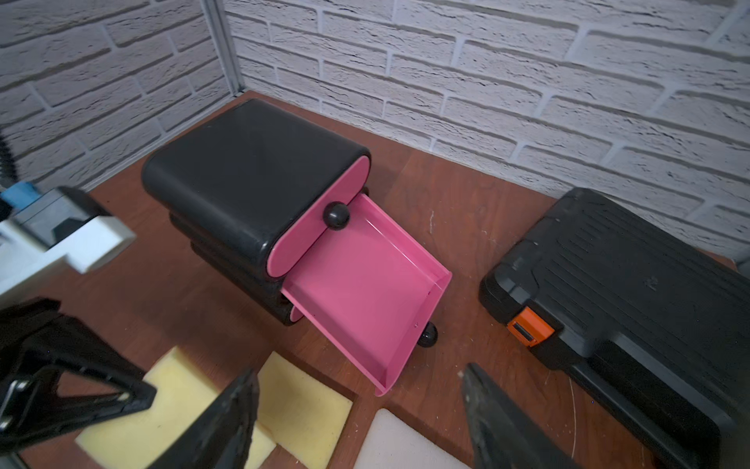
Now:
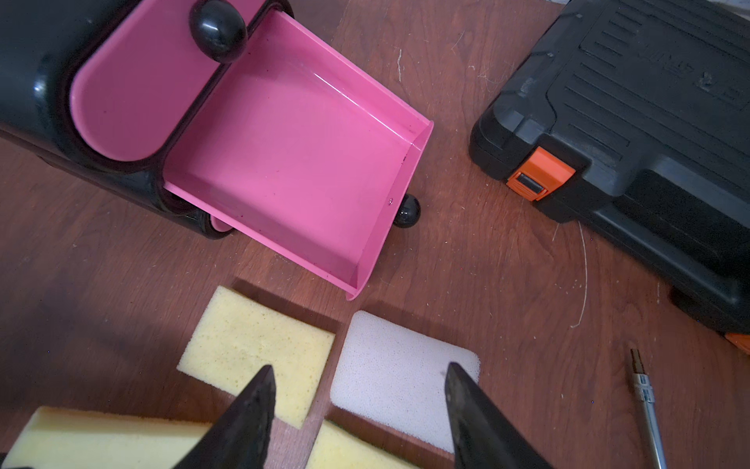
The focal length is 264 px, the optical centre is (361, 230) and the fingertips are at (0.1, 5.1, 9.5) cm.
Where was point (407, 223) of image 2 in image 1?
[426, 344]
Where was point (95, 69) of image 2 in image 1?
[284, 238]
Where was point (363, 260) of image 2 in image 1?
[391, 367]
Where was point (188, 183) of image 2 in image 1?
[292, 289]
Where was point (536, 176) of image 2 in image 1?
[527, 328]
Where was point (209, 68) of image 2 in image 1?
[322, 229]
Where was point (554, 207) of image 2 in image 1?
[543, 355]
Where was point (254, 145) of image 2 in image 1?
[331, 270]
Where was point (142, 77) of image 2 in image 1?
[297, 238]
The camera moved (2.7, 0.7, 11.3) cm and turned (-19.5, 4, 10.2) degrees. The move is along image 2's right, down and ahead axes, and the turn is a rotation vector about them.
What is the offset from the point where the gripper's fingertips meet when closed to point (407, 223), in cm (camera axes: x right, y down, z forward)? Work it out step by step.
Same point in image 1: (426, 344)
Lens distortion: small, but non-square pixels can throw off triangulation
Depth by eye ≈ 24.1 cm
Right of the camera = (x − centre x) × depth ÷ focal length = (407 − 361) × 24.1 ÷ 264 = 4.2 cm
Down from the camera = (y − centre y) × depth ÷ focal length = (223 − 230) × 24.1 ÷ 264 = -0.6 cm
Offset = (right, down, depth) − fingertips = (4.2, -0.6, 24.1) − (0.1, 5.1, 9.5) = (4.1, -5.7, 14.6) cm
Between the fingers? no
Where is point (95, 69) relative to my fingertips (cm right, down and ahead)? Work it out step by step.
Same point in image 1: (284, 238)
Lens distortion: small
Without the rotation = (284, 238) rotated by (19.5, -4, -10.2) degrees = (254, 162)
Disparity in x = 254 − 95 = 159 px
Pixels from centre = 254 − 361 = -107 px
Depth = (focal length × move right − pixels from centre × move ahead) ÷ disparity = (264 × 2.7 − (-107) × 11.3) ÷ 159 = (712.8 − (-1209.1)) ÷ 159 = 1921.9 ÷ 159 = 12.1 cm
Right of the camera ≈ -12.3 cm
Down from the camera ≈ -6.9 cm
Offset = (right, down, depth) − fingertips = (-12.3, -6.9, 12.1) − (0.1, 5.1, 9.5) = (-12.4, -12.0, 2.6) cm
Between the fingers? no
